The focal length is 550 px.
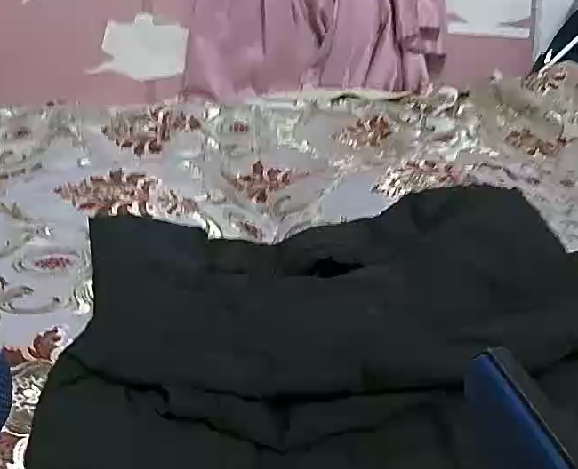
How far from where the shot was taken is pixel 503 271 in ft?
1.619

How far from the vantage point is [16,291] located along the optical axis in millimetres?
484

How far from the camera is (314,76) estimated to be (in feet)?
4.515

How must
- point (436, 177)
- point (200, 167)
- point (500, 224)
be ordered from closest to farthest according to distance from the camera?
point (500, 224) < point (436, 177) < point (200, 167)

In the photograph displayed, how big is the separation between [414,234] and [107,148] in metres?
0.634

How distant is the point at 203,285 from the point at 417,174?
1.345ft

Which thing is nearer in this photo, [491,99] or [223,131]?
[223,131]

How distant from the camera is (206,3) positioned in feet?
4.145

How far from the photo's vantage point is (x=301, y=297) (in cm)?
45.9

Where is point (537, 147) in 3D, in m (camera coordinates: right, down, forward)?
(0.580, -0.193, 1.170)

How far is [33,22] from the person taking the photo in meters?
1.215

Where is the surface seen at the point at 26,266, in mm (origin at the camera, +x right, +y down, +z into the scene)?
(-271, 37, 524)

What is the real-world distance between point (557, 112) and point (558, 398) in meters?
1.054

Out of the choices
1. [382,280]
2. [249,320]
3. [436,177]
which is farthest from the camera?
[436,177]

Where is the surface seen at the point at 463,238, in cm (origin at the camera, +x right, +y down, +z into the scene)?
(18.3, 0.6, 55.3)

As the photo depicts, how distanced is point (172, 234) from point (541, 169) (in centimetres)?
83.0

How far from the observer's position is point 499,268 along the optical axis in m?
0.497

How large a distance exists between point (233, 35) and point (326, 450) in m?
1.147

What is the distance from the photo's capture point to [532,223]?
56.3cm

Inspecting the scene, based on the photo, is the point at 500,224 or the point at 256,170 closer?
the point at 500,224

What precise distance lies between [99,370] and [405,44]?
1.207m

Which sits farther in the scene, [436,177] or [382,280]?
[436,177]

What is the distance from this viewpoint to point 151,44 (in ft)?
4.287
